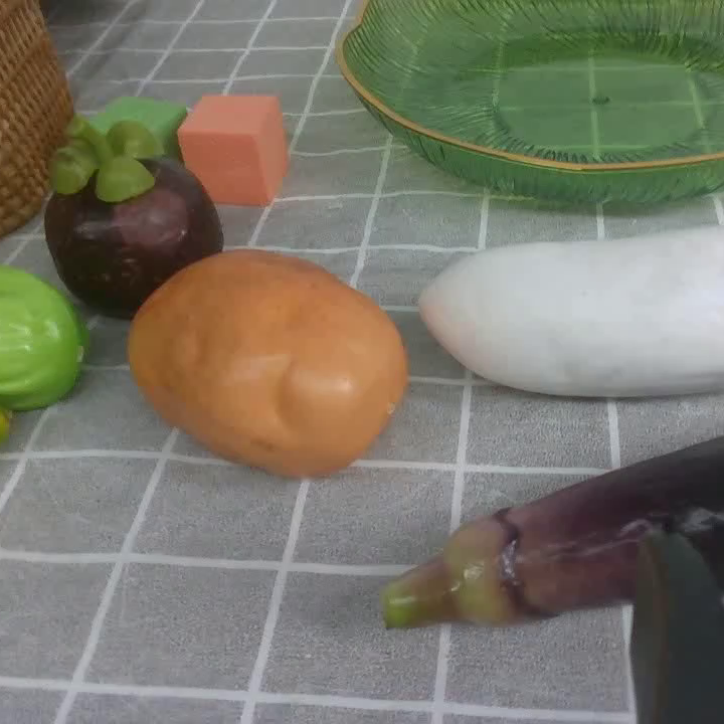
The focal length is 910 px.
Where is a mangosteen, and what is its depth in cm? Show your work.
Pixel: (134, 222)
Opposite edges: (51, 255), (177, 162)
Apparent size = √((177 - 51)² + (255 - 162)²) = 157 px
Actual size ≈ 5.7 cm
Depth = focal length × actual size / apparent size = 910 × 5.7 / 157 = 33.0 cm
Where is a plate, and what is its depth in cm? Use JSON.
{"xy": [576, 102], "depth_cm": 46.7}
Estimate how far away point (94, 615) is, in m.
0.26
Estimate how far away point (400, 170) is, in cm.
42.2
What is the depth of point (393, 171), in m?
0.42
